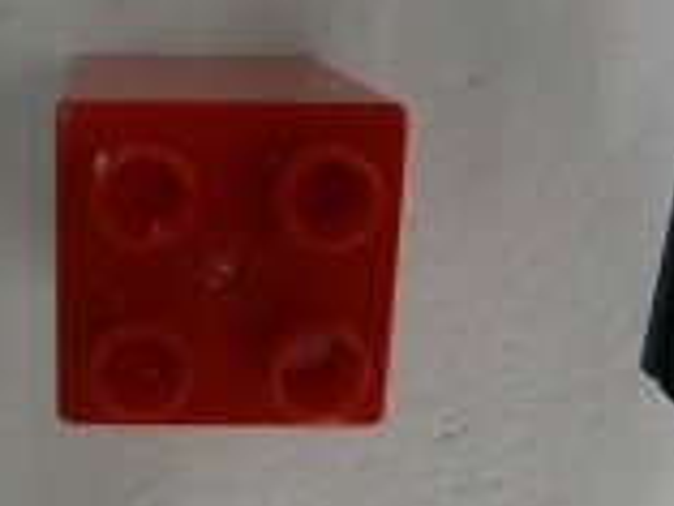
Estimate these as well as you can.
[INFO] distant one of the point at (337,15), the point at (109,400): the point at (337,15)
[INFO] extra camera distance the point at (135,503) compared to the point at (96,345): 5.3 centimetres
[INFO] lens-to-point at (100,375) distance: 8.5 centimetres
